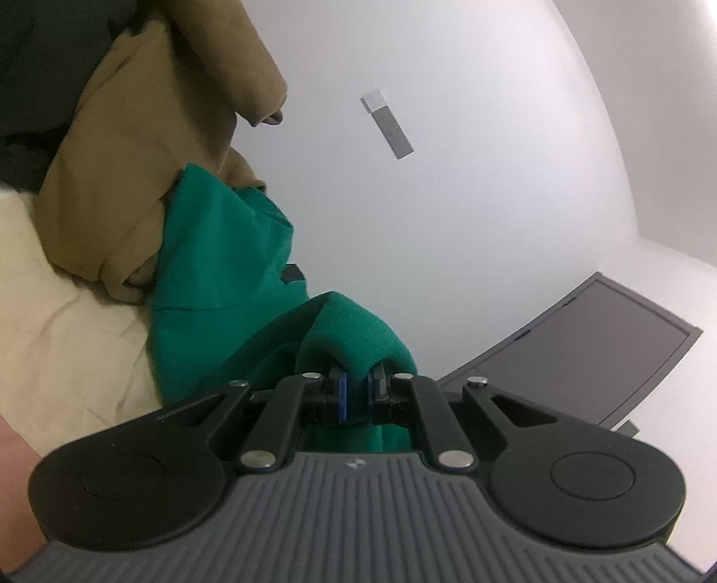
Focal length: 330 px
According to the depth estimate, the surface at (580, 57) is 4.6 feet from the camera.
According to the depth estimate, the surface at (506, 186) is 5.6 feet from the camera.
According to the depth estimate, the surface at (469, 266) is 6.1 feet from the camera.
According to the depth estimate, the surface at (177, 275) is 0.9 feet from the camera.
